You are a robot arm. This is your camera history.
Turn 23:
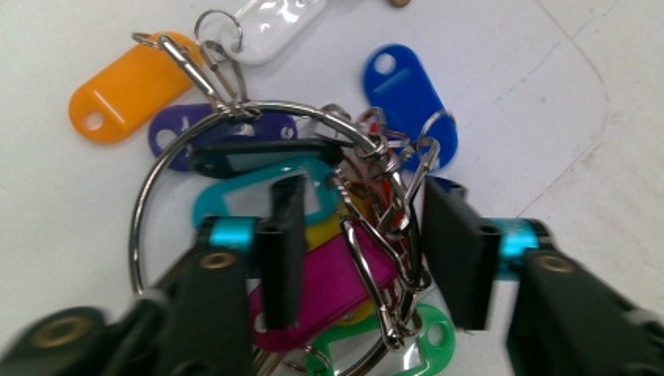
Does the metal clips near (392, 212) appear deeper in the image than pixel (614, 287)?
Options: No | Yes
No
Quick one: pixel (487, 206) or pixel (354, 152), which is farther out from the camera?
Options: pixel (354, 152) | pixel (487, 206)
pixel (487, 206)
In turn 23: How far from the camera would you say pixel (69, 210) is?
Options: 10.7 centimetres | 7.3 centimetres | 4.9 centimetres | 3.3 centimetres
10.7 centimetres
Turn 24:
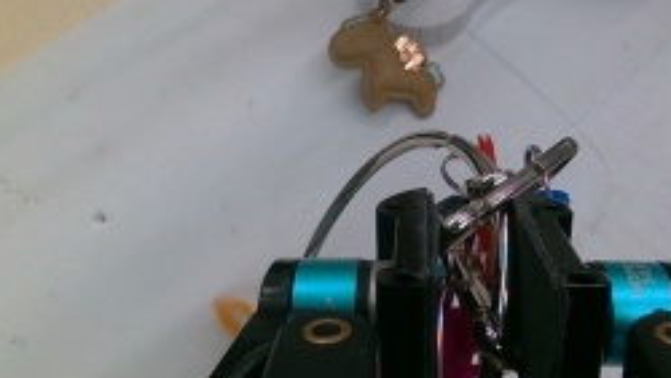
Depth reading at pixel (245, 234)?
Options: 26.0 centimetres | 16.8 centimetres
26.0 centimetres
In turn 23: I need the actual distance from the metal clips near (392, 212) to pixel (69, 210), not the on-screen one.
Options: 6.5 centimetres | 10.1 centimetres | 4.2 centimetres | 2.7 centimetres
10.1 centimetres
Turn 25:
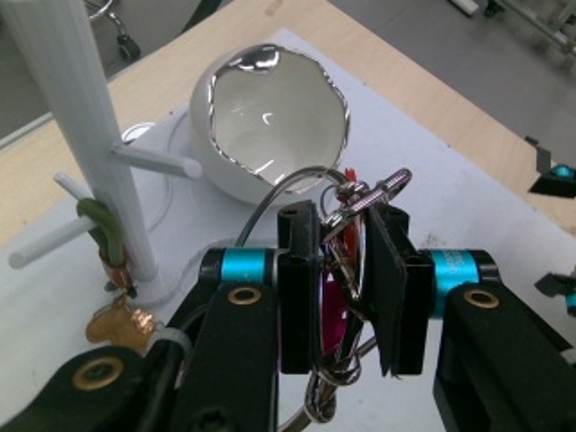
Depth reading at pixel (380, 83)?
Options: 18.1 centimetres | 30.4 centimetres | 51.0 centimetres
51.0 centimetres
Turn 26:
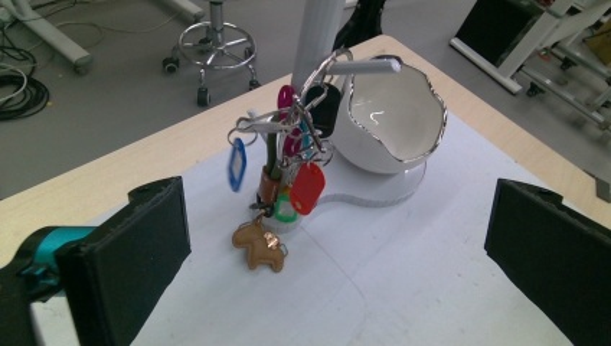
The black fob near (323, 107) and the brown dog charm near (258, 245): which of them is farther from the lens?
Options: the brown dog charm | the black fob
the brown dog charm
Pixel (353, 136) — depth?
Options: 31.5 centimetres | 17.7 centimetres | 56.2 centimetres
31.5 centimetres
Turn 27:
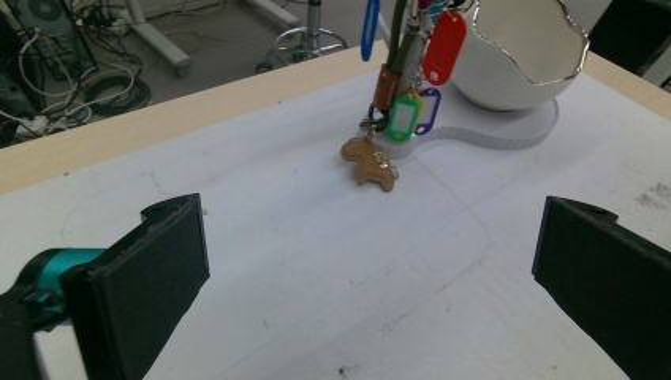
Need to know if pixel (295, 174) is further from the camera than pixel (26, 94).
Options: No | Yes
No
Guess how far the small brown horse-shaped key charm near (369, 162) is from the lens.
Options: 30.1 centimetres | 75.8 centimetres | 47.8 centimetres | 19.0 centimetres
30.1 centimetres
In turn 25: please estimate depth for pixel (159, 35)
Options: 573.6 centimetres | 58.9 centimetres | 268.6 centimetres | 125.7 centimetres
125.7 centimetres
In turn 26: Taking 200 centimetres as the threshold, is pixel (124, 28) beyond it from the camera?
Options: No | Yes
No
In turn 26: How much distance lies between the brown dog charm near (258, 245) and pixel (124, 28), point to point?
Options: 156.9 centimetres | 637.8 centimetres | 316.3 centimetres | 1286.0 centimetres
156.9 centimetres
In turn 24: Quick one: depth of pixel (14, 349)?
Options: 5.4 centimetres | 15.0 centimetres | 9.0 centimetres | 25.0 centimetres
25.0 centimetres
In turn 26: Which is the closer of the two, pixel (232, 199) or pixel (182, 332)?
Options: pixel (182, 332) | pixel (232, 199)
pixel (182, 332)
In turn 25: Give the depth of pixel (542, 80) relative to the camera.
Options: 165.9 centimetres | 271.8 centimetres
165.9 centimetres
